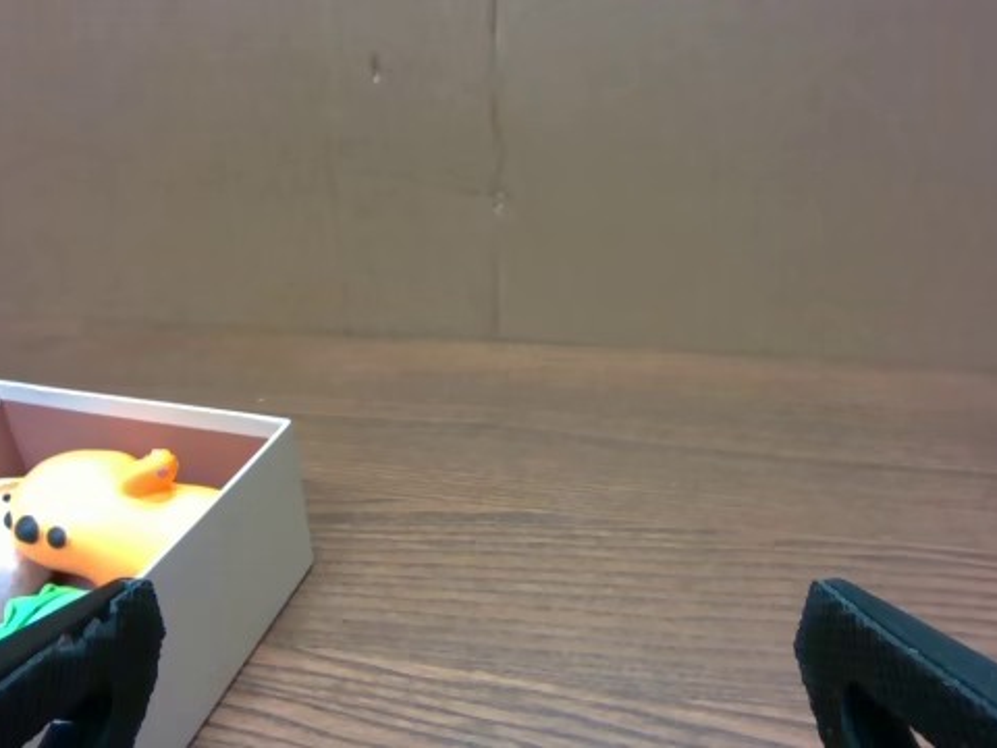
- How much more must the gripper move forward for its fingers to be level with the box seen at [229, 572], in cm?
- 15.4 cm or so.
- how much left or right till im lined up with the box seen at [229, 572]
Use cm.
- Roughly 10.4 cm to the left.
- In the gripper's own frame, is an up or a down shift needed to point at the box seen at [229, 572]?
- Move the gripper down.
